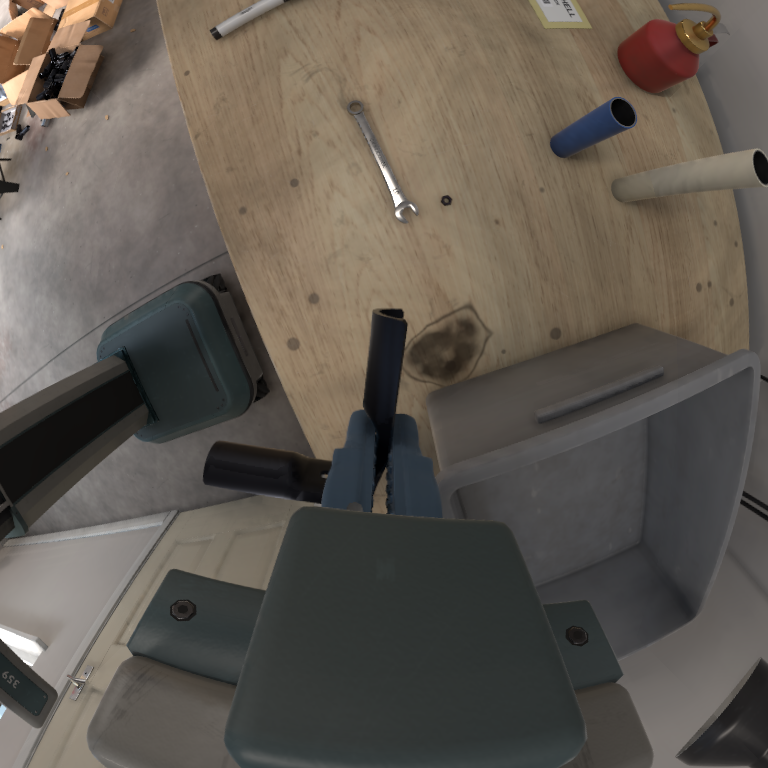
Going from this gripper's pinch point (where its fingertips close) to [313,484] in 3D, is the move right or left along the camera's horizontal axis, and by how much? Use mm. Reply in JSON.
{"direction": "left", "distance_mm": 29}

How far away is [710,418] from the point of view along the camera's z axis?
0.27 m

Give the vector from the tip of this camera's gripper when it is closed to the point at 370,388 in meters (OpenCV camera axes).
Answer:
(-0.004, -0.018, -0.030)

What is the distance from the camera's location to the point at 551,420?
10.04 inches

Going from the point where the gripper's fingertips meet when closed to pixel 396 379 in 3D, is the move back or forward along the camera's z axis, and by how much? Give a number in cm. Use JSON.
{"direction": "back", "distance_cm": 3.8}

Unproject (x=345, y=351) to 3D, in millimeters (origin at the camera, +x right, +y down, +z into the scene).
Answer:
(-40, -34, 384)

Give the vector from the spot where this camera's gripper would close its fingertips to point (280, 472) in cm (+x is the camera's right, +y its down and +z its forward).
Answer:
(-4.2, 1.7, -1.8)

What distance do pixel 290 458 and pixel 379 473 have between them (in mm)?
41

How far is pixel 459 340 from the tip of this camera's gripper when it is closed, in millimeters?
235

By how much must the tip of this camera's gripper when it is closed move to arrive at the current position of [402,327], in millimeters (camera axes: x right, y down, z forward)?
(7, -39, -44)

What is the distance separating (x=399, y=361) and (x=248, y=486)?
82mm

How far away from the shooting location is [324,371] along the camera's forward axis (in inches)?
15.40

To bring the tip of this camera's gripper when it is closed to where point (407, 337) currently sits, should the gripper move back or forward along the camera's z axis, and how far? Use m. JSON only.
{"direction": "forward", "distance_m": 0.211}

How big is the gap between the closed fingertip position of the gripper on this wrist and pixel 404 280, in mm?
229

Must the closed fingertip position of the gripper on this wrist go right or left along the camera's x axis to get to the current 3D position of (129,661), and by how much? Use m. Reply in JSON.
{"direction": "left", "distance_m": 0.036}

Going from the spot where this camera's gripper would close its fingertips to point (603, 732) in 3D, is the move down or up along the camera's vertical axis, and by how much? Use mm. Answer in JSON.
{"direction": "down", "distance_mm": 30}

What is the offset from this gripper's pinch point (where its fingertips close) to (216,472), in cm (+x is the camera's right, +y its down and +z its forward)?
(-7.1, 1.8, -2.1)

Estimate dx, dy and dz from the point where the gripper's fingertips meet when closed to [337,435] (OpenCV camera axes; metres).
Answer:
(-0.051, 0.038, 0.248)

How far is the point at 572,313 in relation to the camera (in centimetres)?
36.7
